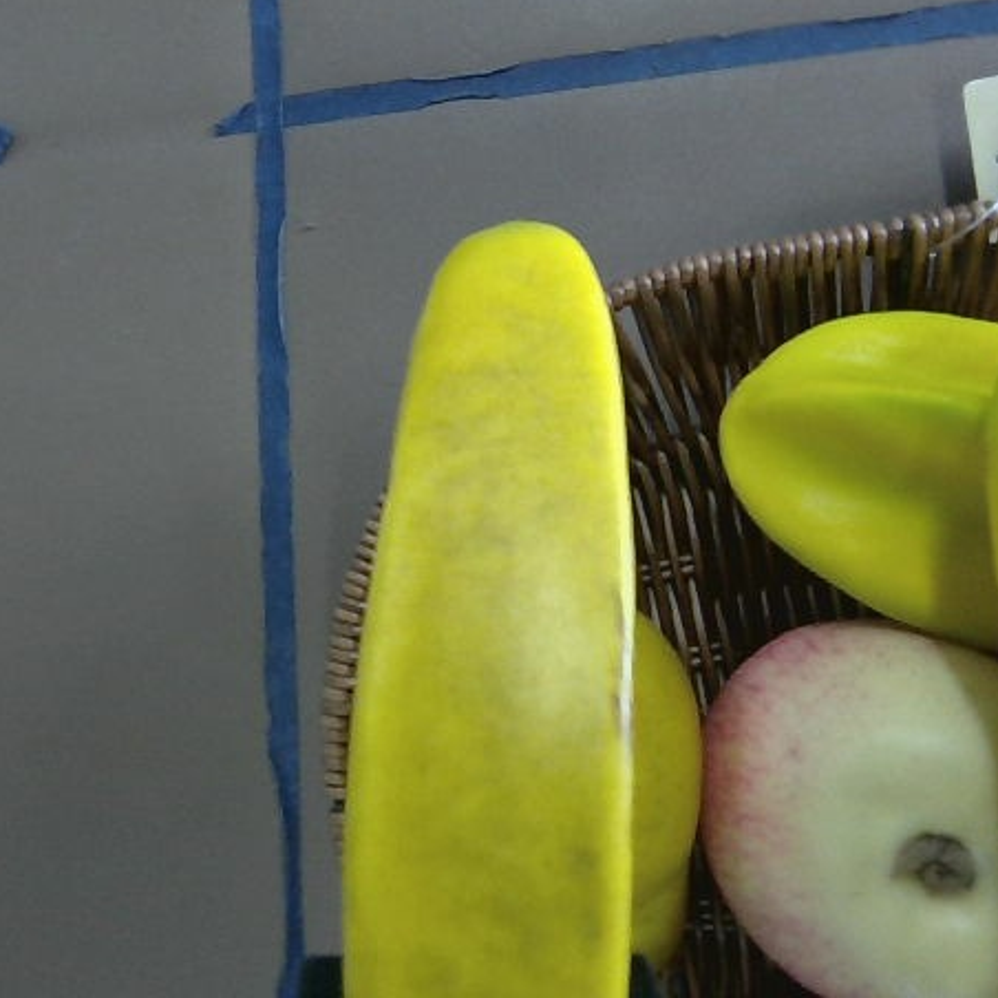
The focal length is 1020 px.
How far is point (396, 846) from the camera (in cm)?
10.3
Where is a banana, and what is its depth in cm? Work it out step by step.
Pixel: (489, 860)
Opposite edges: (367, 609), (632, 611)
Size in pixels = sqrt((632 - 367)^2 + (611 - 609)^2) = 265 px
Physical size ≈ 2.8 cm
Distance = focal length * physical size / size in pixels = 1020 * 2.8 / 265 = 10.8 cm
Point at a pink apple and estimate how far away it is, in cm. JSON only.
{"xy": [866, 767], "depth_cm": 19.3}
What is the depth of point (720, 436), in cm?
23.6
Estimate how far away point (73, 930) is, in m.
0.31
